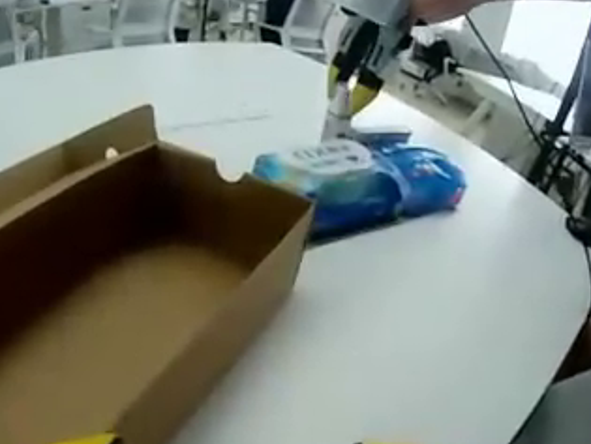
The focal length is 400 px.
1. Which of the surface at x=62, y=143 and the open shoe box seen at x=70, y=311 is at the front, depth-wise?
open shoe box seen at x=70, y=311
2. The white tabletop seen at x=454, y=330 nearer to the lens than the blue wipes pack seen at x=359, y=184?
Yes
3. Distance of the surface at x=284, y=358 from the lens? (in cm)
28.0
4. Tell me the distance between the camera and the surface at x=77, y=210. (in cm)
27.0
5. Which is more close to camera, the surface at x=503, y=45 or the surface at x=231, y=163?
surface at x=231, y=163
